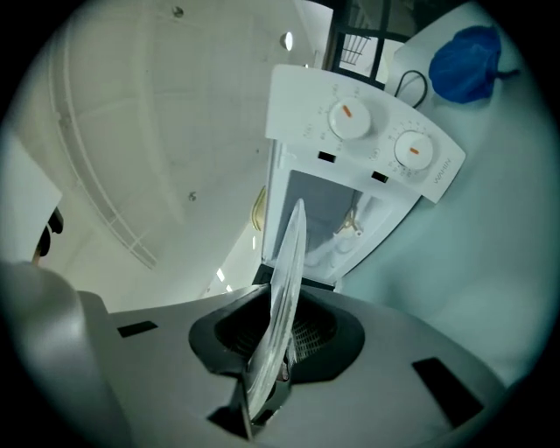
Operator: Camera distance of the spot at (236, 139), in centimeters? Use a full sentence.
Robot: Measured from the camera, the spot at (236, 139) is 320 cm away.
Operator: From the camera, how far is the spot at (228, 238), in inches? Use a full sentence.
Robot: In camera coordinates, the spot at (228, 238) has a depth of 122 in.
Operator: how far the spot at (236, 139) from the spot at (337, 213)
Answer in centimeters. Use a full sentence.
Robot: The Euclidean distance from the spot at (236, 139) to the spot at (337, 213) measures 375 cm.
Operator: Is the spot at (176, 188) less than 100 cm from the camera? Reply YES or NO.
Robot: NO
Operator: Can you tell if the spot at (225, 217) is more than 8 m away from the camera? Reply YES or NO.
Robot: NO
